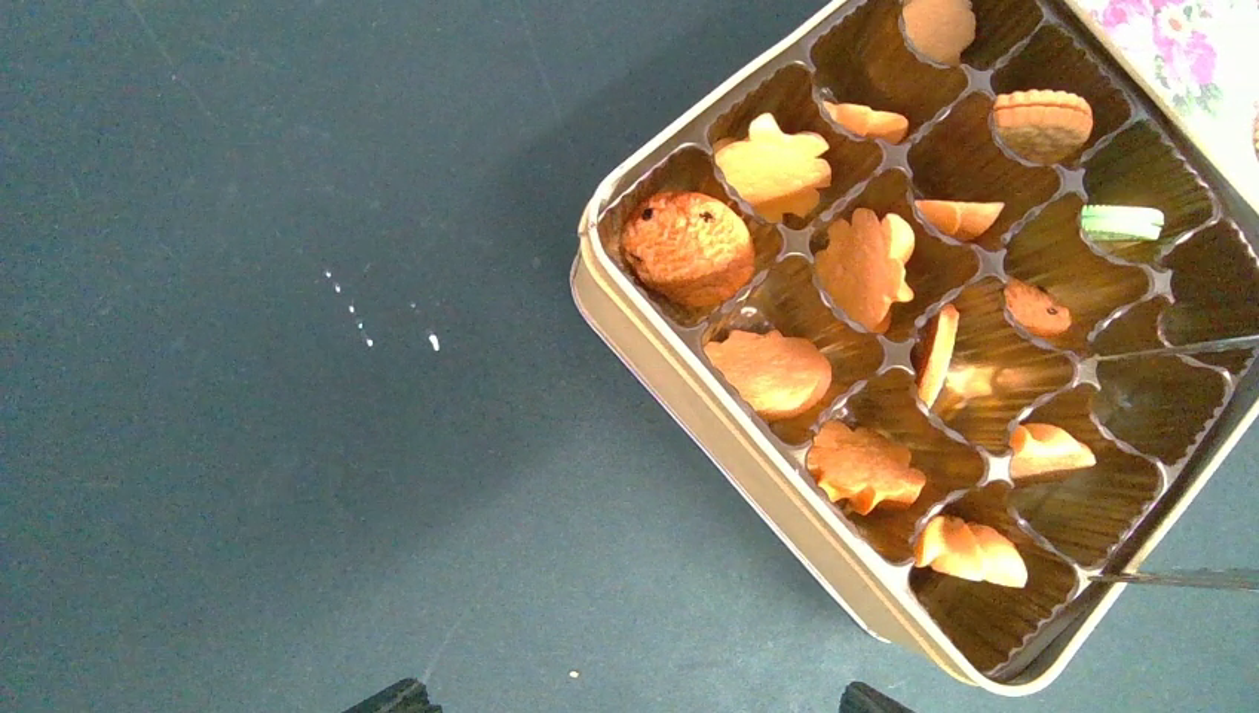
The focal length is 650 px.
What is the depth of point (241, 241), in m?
0.209
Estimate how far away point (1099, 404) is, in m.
0.205
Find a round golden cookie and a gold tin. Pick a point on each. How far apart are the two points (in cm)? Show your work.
Round golden cookie: pixel (688, 251), depth ≈ 19.8 cm
Gold tin: pixel (1160, 412), depth ≈ 21.0 cm
Difference across the image ≈ 16.4 cm
Depth difference = 21.0 - 19.8 = 1.2 cm
Distance = sqrt(difference across the image^2 + depth difference^2) = sqrt(16.4^2 + 1.2^2) = 16.4 cm
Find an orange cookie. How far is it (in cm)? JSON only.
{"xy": [858, 464], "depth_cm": 19.1}
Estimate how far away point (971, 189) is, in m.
0.219
